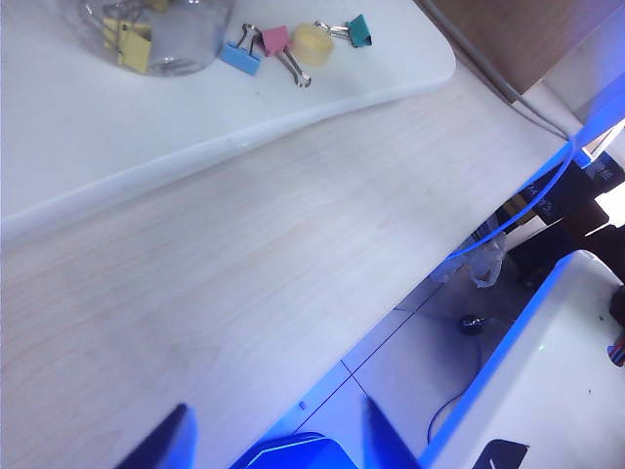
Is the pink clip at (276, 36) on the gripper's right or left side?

Left

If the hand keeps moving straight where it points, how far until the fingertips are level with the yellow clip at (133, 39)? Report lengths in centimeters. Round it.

22 cm

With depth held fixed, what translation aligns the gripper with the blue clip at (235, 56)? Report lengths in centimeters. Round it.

Left: 5 cm, up: 4 cm

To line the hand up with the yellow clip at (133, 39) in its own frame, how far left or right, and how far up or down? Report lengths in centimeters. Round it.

Left: 10 cm, up: 5 cm

